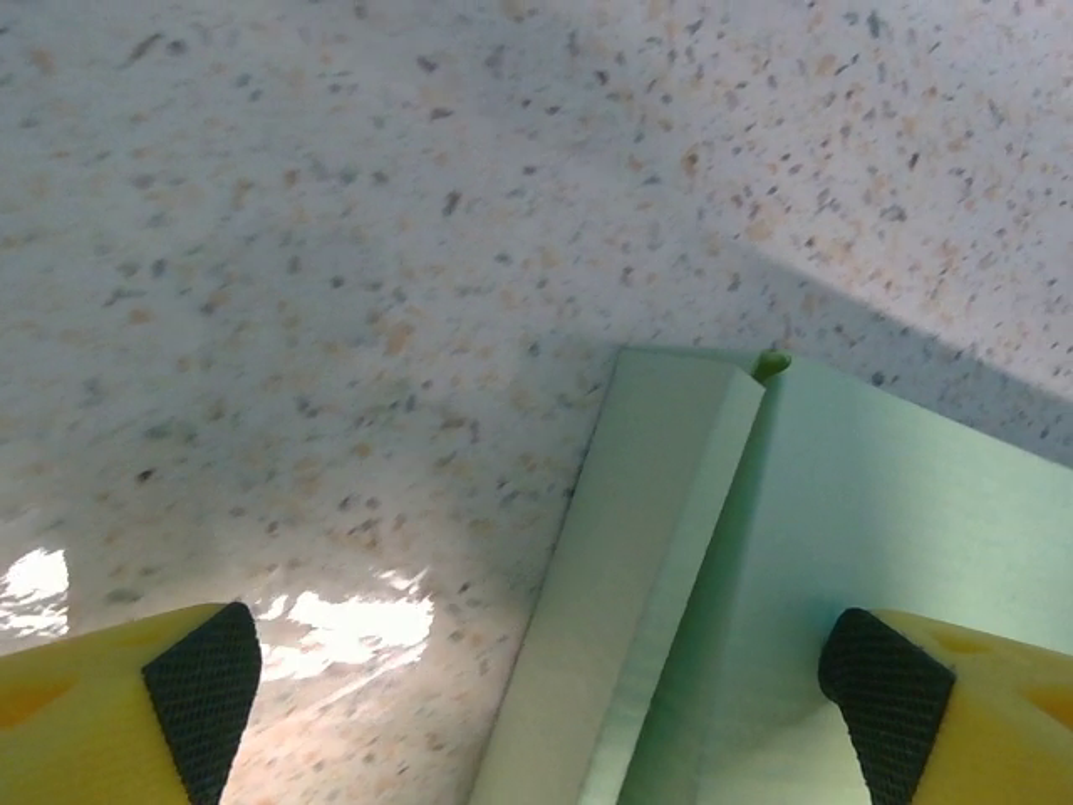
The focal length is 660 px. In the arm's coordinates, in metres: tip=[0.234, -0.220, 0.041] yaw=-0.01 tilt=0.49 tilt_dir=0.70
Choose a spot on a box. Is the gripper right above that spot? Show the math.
Box: at (839, 537)
Where the gripper would land: (482, 560)
Error right in the image ≈ 0.043 m
Error up in the image ≈ 0.013 m
Image right, in the arm's axes = (cos(yaw), sin(yaw)) = (cos(-0.01), sin(-0.01)) = (1.000, -0.010)
Image up, in the arm's axes = (-sin(yaw), cos(yaw)) = (0.010, 1.000)
Move = error right × image right + error up × image up = 0.043 × (1.000, -0.010) + 0.013 × (0.010, 1.000) = (0.043, 0.013) m
Target = tip + move = (0.234, -0.220) + (0.043, 0.013) = (0.277, -0.207) m
Distance to move = √(0.043² + 0.013²) = 0.045 m
Lined up (within 0.02 m)? 0.045 ≥ 0.02, so no
